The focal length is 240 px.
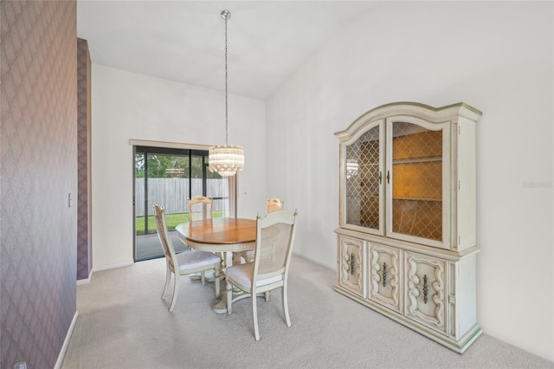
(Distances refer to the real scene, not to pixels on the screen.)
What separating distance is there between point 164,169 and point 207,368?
3.28m

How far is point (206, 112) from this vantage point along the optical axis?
4477mm

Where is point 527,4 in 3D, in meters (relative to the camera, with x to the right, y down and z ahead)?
(1.91, -1.37, 1.86)

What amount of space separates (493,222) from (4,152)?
3.19 meters

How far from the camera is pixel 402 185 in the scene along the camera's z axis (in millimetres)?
2355

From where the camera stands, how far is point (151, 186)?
13.4ft

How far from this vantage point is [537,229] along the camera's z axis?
6.01 feet

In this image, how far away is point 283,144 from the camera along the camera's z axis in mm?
4652

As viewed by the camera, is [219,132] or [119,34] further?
[219,132]

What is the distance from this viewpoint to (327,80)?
3660 mm

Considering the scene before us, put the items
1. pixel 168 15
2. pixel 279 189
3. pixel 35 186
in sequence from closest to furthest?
pixel 35 186 < pixel 168 15 < pixel 279 189

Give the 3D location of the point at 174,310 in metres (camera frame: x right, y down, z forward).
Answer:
(-1.03, 1.27, 2.46)

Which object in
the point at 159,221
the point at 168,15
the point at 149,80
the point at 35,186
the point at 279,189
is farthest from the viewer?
the point at 279,189

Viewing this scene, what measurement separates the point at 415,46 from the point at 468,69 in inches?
25.0

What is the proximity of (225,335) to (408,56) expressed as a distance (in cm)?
329

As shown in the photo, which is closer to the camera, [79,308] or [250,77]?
[79,308]

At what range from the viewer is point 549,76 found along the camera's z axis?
1773mm

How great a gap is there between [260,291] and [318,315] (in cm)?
69

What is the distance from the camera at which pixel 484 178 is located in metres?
2.08

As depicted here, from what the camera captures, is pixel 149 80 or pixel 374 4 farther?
pixel 149 80

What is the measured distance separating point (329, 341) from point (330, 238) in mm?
1741

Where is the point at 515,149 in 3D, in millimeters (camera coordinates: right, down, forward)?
(1880, -276, 1922)

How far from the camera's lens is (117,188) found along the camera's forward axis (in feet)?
12.2
